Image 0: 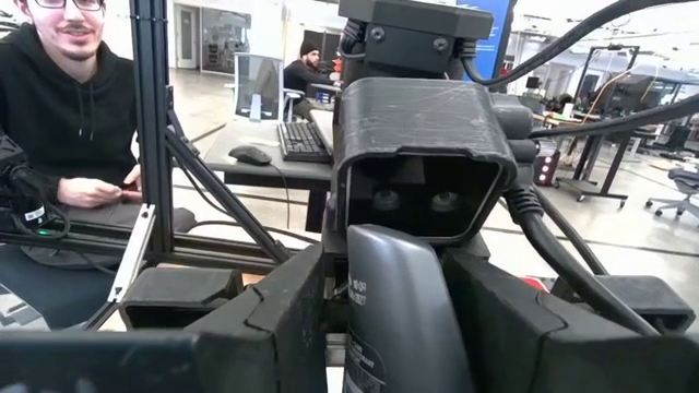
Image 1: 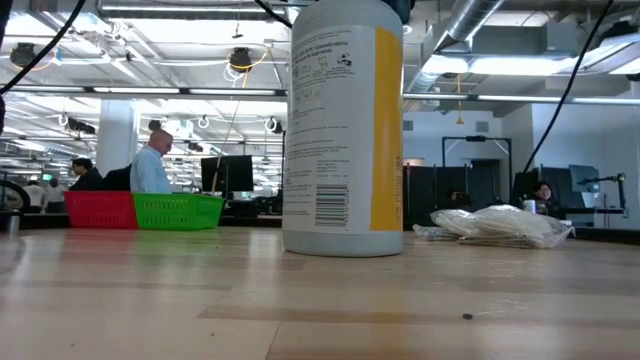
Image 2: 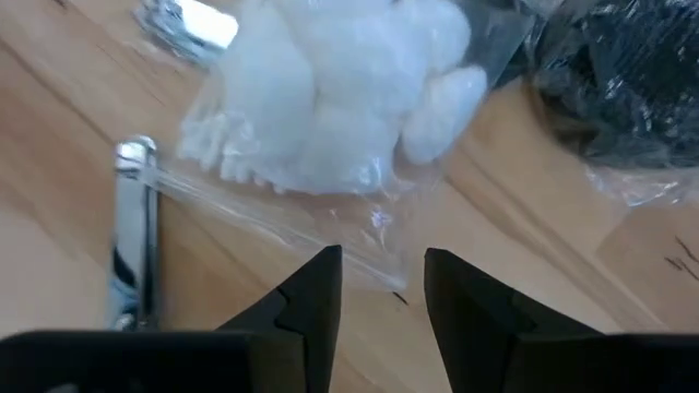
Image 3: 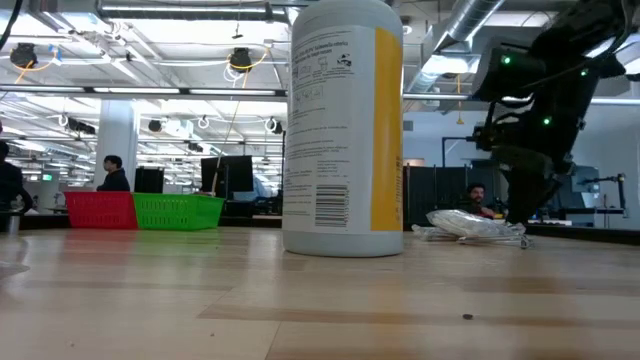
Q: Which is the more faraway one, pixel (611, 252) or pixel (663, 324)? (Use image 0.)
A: pixel (611, 252)
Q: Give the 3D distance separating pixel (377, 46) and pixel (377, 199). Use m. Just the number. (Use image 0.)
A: 0.082
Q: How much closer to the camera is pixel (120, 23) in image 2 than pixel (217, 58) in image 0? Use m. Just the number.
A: 3.933
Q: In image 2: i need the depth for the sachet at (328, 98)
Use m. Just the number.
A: 0.107
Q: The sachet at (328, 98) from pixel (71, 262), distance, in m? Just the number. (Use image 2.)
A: 0.111
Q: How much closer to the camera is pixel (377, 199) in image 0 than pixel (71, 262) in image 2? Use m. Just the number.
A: 0.022
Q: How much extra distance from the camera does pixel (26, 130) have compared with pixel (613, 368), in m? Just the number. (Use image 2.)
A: 0.089
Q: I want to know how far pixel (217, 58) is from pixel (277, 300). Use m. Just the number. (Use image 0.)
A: 4.567
